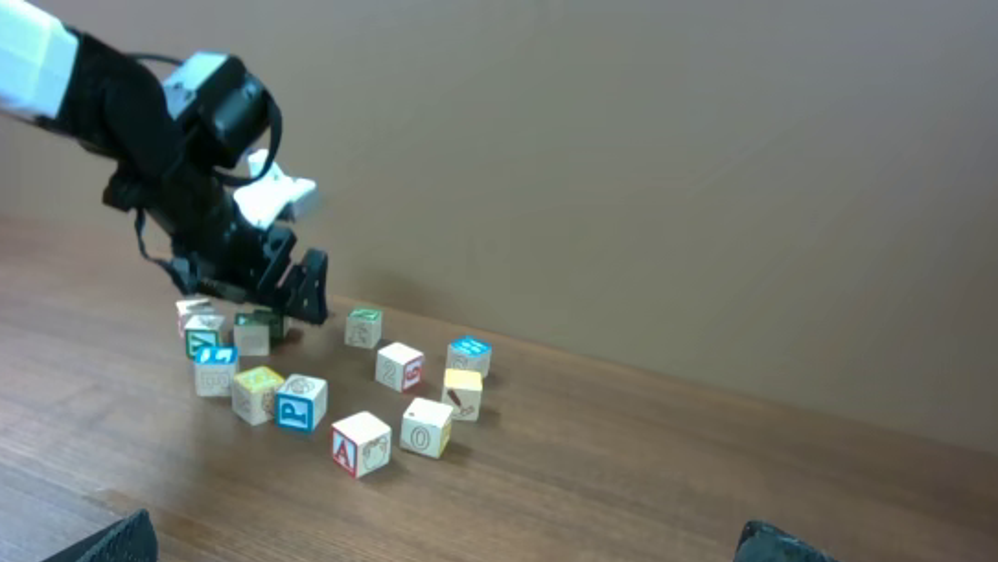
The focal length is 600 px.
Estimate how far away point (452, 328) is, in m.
0.65
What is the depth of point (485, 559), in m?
0.35
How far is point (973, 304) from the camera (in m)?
0.50
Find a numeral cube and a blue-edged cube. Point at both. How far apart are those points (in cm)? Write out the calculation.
Numeral cube: at (359, 432), depth ~ 40.1 cm
Blue-edged cube: at (216, 360), depth ~ 46.7 cm
Gap across the image ~ 13.0 cm
Depth gap = 46.7 - 40.1 = 6.6 cm
Distance = sqrt(gap across the image**2 + depth gap**2) = sqrt(13.0**2 + 6.6**2) = 14.6 cm
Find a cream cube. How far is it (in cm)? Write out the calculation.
Location: (424, 435)
Edge pixels: (419, 452), (432, 402)
Span in pixels = sqrt((432 - 419)**2 + (452 - 402)**2) = 52 px
True span ~ 3.7 cm
Distance from the camera = focal length * true span / span in pixels = 600 * 3.7 / 52 = 42.7 cm
